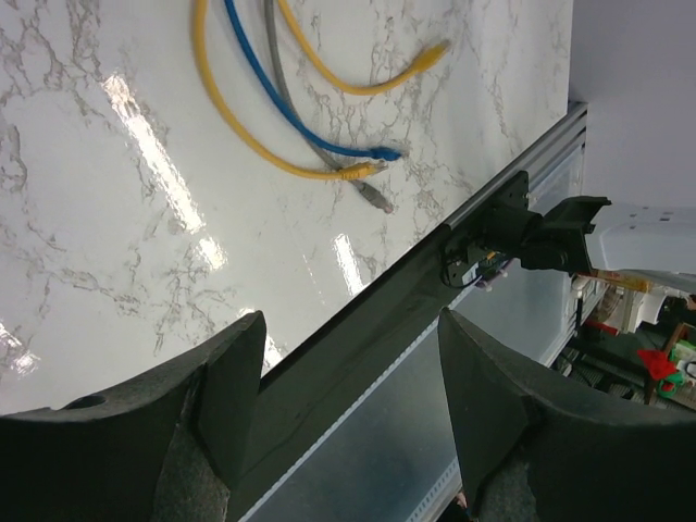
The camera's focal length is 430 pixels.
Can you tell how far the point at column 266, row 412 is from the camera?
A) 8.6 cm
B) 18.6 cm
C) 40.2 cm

C

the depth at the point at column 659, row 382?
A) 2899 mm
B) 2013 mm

A

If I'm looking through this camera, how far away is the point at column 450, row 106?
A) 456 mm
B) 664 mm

A

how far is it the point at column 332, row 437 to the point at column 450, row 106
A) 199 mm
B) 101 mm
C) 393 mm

C

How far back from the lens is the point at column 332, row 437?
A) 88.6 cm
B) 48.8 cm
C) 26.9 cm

B

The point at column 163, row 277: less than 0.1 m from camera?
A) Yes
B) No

B

